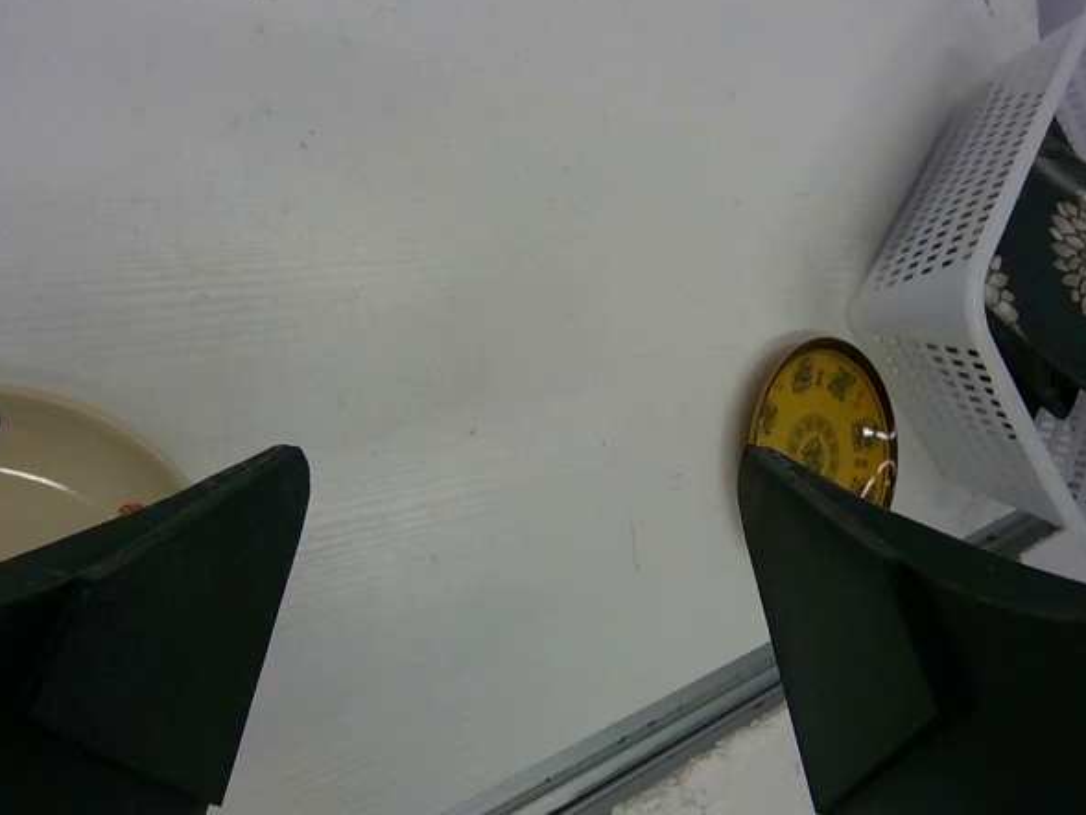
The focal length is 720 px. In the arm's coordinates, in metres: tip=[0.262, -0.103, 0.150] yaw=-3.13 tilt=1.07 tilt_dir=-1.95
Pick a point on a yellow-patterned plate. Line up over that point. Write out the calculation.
Yellow-patterned plate: at (825, 410)
Going straight down, the gripper lands at: (303, 446)
Gap right in the picture ≈ 0.331 m
Gap up in the picture ≈ 0.018 m
Picture right, in the arm's axes = (cos(yaw), sin(yaw)) = (cos(-3.13), sin(-3.13)) = (-1.000, -0.012)
Picture up, in the arm's axes = (-sin(yaw), cos(yaw)) = (0.012, -1.000)
Move = gap right * picture right + gap up * picture up = 0.331 * (-1.000, -0.012) + 0.018 * (0.012, -1.000) = (-0.331, -0.022) m
Target = tip + move = (0.262, -0.103) + (-0.331, -0.022) = (-0.069, -0.125) m
Distance to move = sqrt((-0.331)^2 + (-0.022)^2) = 0.332 m
Already lined up (within 0.02 m)? 0.332 >= 0.02, so no
